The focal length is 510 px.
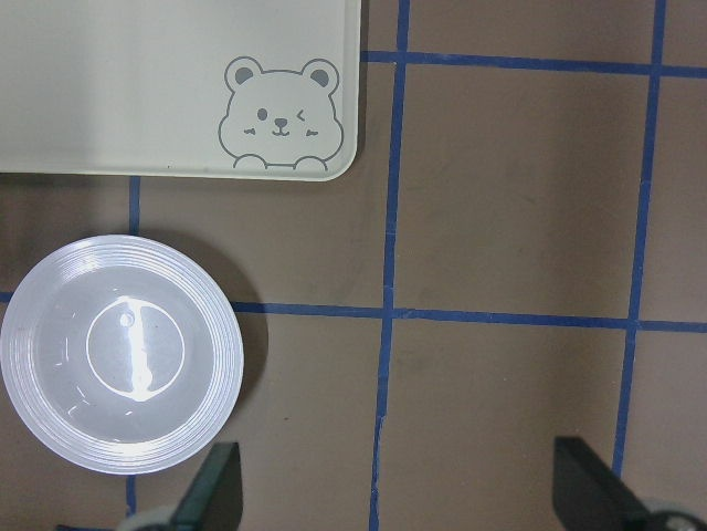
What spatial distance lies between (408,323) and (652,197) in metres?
0.262

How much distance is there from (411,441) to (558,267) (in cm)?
22.4

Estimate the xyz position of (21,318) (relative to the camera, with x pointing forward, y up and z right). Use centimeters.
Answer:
(46.4, -5.1, -30.9)

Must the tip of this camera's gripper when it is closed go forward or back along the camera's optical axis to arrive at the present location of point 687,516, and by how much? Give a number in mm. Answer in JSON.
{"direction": "back", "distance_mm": 58}

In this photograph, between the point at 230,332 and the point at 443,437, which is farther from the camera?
the point at 443,437

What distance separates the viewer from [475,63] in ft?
1.554

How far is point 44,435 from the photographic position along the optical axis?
47.7cm

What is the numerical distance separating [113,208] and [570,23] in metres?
0.462

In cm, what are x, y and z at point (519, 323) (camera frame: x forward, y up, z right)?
(49.8, -6.0, 15.6)

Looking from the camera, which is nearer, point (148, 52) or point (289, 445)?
point (148, 52)

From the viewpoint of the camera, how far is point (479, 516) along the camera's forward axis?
0.516 meters

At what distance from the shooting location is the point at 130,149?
47.8 cm

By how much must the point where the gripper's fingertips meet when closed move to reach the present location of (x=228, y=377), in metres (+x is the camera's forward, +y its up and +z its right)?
(0.316, -0.048, -0.134)

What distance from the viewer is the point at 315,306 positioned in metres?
0.495

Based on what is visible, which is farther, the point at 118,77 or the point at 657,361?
the point at 657,361

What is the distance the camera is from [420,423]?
0.507m

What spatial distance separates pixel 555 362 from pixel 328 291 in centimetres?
23.3

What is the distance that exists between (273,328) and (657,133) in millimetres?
410

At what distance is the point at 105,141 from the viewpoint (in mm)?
477

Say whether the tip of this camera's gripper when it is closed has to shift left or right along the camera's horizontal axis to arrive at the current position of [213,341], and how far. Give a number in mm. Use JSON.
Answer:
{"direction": "left", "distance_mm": 146}

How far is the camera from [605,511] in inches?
4.54

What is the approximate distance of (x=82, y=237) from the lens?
0.487 metres

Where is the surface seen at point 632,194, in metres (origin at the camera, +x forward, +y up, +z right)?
(0.486, 0.065, 0.260)

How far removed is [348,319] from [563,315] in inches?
8.26

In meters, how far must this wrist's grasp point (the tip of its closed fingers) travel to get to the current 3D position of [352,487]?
0.391
